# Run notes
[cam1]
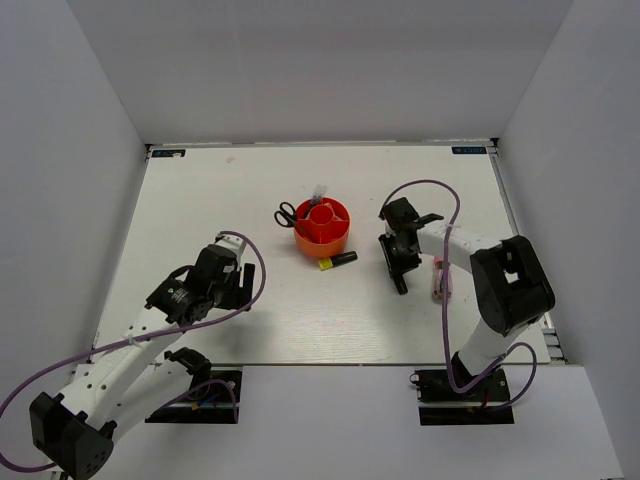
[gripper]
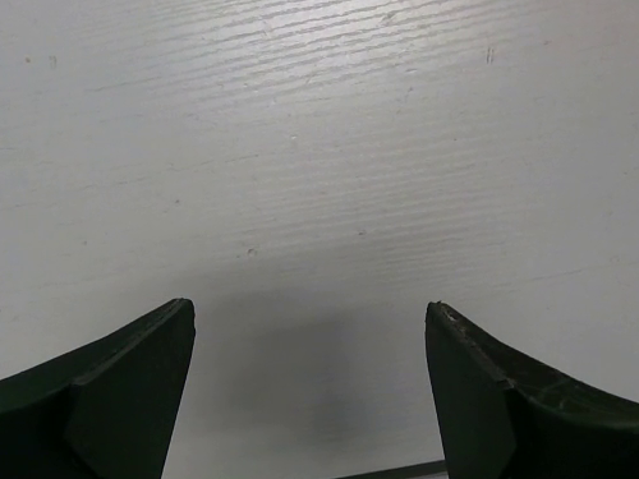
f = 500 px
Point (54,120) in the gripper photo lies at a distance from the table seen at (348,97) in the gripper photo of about 5.4 inches.
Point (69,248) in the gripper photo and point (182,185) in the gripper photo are 2.6 inches apart.
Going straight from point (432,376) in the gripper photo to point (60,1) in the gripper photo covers 8.7 inches.
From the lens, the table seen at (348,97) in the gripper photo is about 9.1 inches away.
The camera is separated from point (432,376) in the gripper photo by 5.4 inches.
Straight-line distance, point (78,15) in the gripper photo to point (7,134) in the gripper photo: 2.5 inches.
